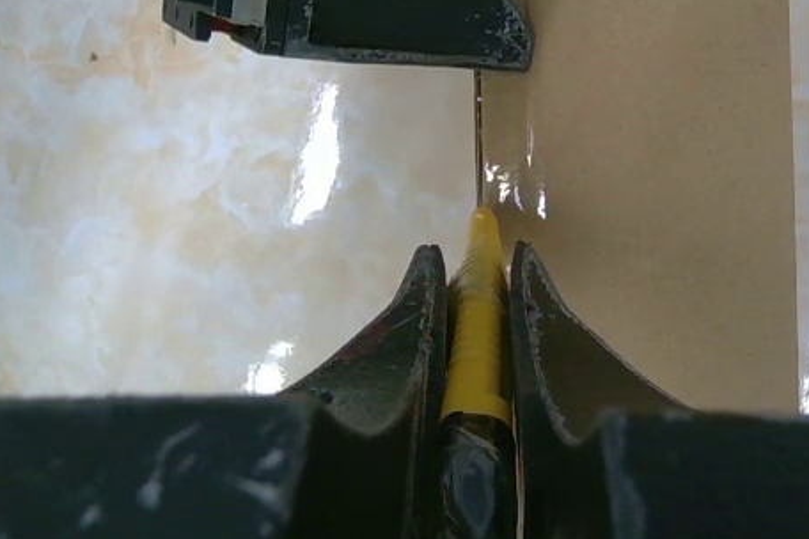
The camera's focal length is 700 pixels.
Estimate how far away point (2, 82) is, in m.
0.312
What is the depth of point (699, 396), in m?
0.217
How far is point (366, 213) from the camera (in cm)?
27.5
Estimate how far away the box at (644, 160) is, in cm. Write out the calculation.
Physical span: about 9.5 cm
Edges: (477, 166), (791, 156)
Span in pixels = sqrt((791 - 477)^2 + (166 - 156)^2) = 314 px
Distance from the camera = focal length * physical span / span in pixels = 700 * 9.5 / 314 = 21.2 cm
